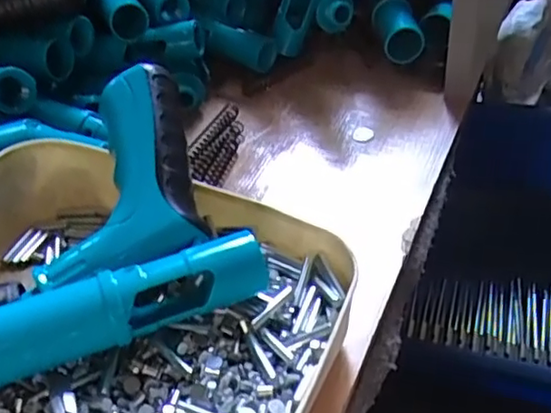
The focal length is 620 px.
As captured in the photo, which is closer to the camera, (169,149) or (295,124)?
(169,149)

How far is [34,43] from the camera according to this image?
42.1 centimetres

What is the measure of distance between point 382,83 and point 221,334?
0.295 m

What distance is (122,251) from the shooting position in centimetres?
27.4

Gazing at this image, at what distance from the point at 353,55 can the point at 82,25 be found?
22.7 cm

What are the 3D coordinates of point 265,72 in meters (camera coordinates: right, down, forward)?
(-0.009, -0.108, 0.500)

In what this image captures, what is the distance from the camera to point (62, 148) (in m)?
0.354

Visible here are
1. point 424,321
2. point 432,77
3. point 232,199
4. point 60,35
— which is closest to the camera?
point 232,199

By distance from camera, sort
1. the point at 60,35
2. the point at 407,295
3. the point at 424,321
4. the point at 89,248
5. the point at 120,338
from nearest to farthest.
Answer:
the point at 120,338, the point at 89,248, the point at 407,295, the point at 60,35, the point at 424,321

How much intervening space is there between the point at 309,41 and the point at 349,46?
0.116 feet

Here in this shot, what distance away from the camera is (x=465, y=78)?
0.722 m

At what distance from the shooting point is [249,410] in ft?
0.757

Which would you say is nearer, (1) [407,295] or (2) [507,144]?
(1) [407,295]

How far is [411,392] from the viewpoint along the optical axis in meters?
0.647

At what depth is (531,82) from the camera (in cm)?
84.8

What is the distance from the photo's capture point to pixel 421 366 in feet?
1.778

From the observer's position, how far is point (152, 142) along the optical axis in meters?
0.298

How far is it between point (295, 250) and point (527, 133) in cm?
44.9

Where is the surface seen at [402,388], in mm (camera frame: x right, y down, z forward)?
(133, 190, 648)

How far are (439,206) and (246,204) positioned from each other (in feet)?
0.469

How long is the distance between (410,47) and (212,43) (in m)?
0.160

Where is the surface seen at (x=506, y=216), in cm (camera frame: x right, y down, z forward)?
(28.7, 1.2, 77.3)
